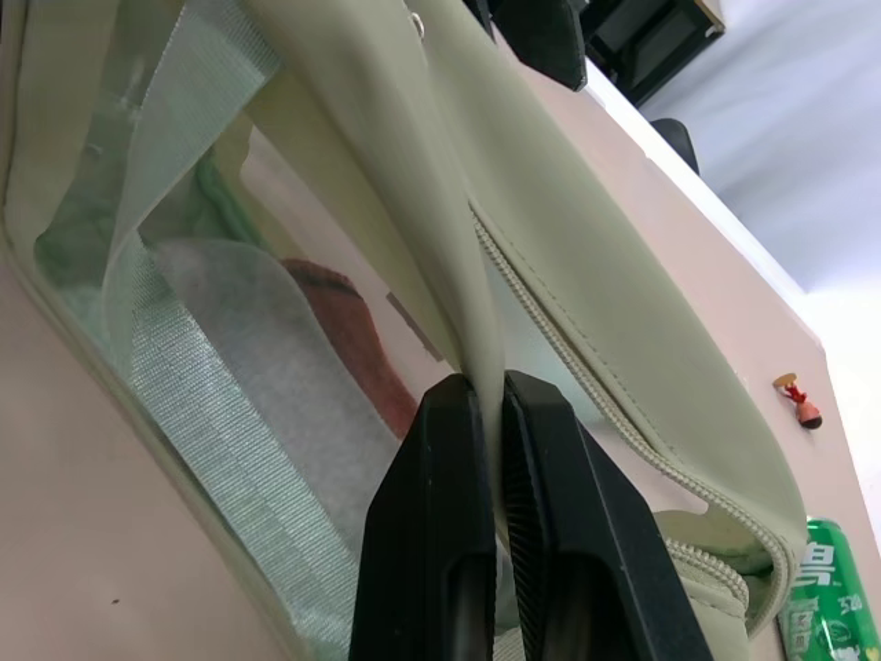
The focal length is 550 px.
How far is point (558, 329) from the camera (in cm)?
10.5
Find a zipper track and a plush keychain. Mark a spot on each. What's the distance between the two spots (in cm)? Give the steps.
Zipper track: at (686, 554), depth ≈ 10.9 cm
Plush keychain: at (808, 416), depth ≈ 57.6 cm
Gap in the image plane ≈ 35.1 cm
Depth gap = 57.6 - 10.9 = 46.7 cm
Total distance = sqrt(gap in the image plane^2 + depth gap^2) = sqrt(35.1^2 + 46.7^2) = 58.4 cm
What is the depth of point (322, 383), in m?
0.20
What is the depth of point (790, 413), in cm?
57.7
